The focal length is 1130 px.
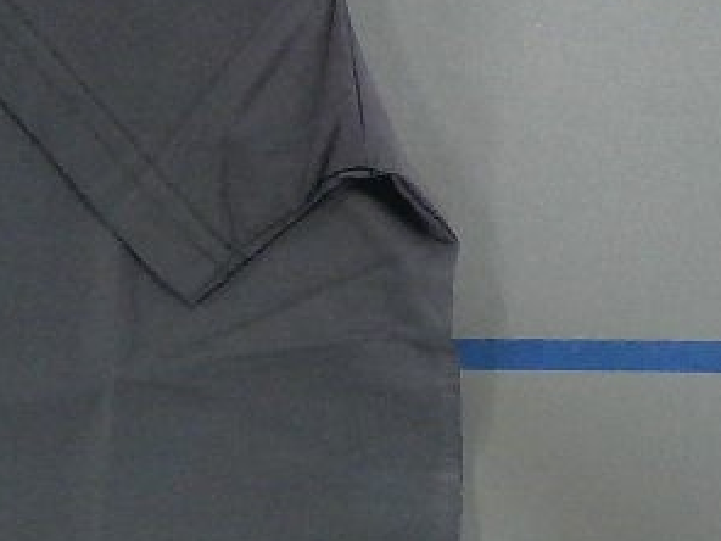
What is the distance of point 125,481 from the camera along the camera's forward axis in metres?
0.361

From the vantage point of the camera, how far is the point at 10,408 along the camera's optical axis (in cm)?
36.1

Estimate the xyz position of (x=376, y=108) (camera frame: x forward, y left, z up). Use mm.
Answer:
(341, -5, 49)

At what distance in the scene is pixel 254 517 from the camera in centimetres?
36.0

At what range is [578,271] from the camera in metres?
0.344

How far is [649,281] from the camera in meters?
0.343

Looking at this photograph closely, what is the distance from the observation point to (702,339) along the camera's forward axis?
34.4 centimetres

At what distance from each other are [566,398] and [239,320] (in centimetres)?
10.3

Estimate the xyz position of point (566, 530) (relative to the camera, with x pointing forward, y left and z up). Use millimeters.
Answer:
(355, -64, -80)

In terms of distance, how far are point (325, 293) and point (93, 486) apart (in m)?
0.092

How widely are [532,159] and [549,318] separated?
49mm

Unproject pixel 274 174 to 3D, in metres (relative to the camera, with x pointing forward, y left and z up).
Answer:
(0.345, 0.026, 0.029)

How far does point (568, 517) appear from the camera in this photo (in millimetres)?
355

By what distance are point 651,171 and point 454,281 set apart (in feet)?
0.227

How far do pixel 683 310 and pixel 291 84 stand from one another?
13.9cm

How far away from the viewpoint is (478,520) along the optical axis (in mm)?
357

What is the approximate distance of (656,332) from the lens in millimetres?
345

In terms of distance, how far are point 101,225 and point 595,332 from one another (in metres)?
0.155
